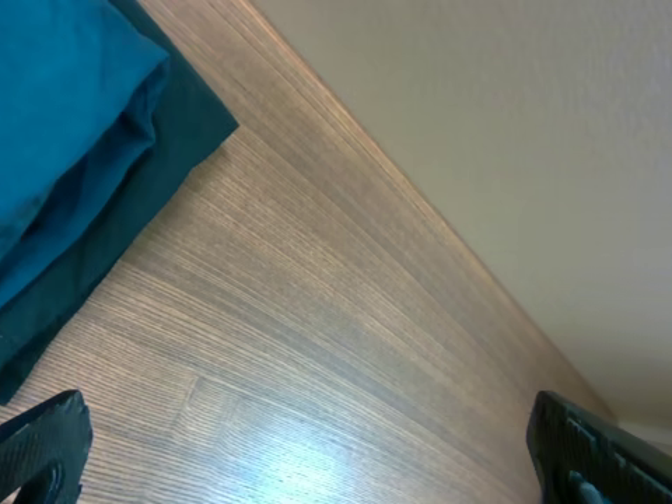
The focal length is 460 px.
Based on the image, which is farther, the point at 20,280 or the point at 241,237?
the point at 241,237

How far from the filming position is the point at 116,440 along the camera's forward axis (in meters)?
0.258

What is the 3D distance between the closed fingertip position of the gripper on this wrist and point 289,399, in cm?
27.2

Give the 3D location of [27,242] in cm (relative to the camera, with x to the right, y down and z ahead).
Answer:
(-12.3, -0.4, 17.4)

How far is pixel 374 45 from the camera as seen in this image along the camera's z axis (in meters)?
0.371

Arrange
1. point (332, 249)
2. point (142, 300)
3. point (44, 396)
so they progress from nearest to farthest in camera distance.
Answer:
point (44, 396) < point (142, 300) < point (332, 249)

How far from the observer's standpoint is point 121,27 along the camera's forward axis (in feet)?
0.572

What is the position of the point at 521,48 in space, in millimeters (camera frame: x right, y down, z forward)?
(134, -148, 335)

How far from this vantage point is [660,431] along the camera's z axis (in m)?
0.934

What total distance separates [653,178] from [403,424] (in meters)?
0.315

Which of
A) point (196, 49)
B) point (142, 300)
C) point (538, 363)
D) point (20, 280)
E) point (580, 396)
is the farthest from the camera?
point (580, 396)

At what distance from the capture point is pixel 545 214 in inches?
19.08

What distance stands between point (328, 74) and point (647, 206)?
31.7 centimetres

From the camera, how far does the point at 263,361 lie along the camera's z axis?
1.114 ft

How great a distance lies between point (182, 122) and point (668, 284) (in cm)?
54.2

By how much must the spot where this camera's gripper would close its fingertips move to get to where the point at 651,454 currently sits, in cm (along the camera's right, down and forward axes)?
(5.2, -0.4, -2.6)

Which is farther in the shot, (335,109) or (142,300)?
(335,109)

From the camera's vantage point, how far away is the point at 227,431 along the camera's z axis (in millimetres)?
311

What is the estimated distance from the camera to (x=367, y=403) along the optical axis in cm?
41.7

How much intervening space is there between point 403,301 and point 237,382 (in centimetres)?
21.2

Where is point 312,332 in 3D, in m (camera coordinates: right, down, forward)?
(-0.020, 0.067, 0.379)

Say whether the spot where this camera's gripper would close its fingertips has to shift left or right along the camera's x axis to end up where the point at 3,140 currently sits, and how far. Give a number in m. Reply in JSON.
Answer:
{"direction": "left", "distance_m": 0.103}

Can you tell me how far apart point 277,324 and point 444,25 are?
0.256 metres

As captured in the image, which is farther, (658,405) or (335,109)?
(658,405)

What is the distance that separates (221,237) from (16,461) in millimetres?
263

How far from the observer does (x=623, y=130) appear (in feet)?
1.207

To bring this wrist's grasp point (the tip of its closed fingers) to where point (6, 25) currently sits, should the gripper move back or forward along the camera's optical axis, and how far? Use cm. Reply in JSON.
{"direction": "forward", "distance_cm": 5.1}
